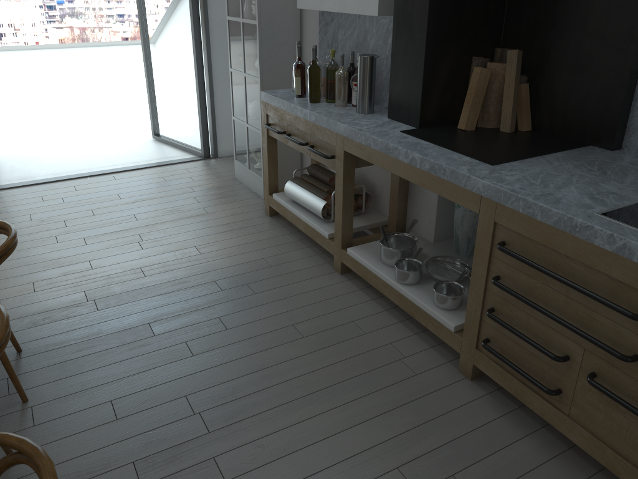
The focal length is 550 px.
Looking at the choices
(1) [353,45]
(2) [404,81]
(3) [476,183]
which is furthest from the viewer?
(1) [353,45]

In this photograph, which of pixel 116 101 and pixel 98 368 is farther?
pixel 116 101

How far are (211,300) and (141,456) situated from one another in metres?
1.15

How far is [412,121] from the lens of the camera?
10.1 feet

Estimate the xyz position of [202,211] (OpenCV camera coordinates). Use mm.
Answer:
(-932, -89, 4429)

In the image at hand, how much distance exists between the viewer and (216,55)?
5385 mm

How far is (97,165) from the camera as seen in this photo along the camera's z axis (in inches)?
216

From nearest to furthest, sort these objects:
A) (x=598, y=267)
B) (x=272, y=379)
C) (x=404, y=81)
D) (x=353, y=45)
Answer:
(x=598, y=267)
(x=272, y=379)
(x=404, y=81)
(x=353, y=45)

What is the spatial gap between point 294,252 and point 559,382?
79.4 inches

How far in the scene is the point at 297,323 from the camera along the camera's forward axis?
9.87 ft

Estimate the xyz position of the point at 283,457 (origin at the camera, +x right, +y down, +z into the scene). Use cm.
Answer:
(-14, 92, 216)

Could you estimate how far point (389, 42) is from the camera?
338cm

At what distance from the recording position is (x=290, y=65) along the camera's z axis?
4.37m

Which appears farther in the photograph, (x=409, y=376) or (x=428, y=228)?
(x=428, y=228)

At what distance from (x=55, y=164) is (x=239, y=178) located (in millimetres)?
1955

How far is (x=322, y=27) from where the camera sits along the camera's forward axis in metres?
4.02

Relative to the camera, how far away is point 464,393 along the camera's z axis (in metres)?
2.51

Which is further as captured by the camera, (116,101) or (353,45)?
(116,101)

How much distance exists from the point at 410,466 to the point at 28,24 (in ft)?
68.7

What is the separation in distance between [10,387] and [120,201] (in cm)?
231

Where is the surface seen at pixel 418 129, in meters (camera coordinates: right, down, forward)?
(0.54, -0.51, 3.00)

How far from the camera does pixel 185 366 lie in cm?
267

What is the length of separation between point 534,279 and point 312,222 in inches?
71.2
